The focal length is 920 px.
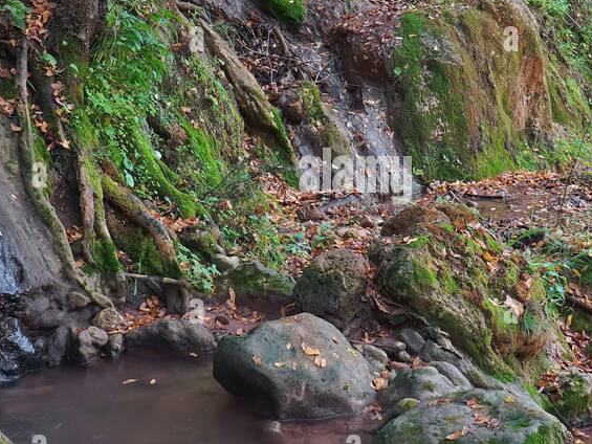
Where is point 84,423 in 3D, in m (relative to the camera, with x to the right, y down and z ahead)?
(-1.42, 1.36, 6.28)

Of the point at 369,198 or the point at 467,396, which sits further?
the point at 369,198

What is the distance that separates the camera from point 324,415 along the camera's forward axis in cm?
636

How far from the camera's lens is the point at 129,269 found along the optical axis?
25.7ft

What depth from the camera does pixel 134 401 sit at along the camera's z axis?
6572 millimetres

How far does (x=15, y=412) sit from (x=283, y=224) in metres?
3.63

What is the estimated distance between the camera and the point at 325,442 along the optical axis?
6085 millimetres

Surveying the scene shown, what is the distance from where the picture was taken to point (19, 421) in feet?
20.5

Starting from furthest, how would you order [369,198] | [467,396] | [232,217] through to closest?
[369,198]
[232,217]
[467,396]

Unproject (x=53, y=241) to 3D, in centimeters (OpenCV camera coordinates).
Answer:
(-188, 15, 731)

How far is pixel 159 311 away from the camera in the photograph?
7.73 metres

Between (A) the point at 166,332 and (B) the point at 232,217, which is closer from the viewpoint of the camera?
(A) the point at 166,332

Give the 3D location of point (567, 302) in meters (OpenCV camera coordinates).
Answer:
(2.52, 0.75, 8.38)

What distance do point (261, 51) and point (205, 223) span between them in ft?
12.8

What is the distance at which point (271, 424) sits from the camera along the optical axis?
20.5ft

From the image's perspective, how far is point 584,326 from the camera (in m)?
8.33

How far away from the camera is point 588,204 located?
11478 mm

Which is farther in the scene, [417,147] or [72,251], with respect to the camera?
[417,147]

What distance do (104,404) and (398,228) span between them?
290 cm

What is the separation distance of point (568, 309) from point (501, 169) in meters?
4.61

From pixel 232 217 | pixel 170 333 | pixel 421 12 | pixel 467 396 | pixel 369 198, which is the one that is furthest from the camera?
pixel 421 12

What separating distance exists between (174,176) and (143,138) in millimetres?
469

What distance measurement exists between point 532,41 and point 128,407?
9.76 meters
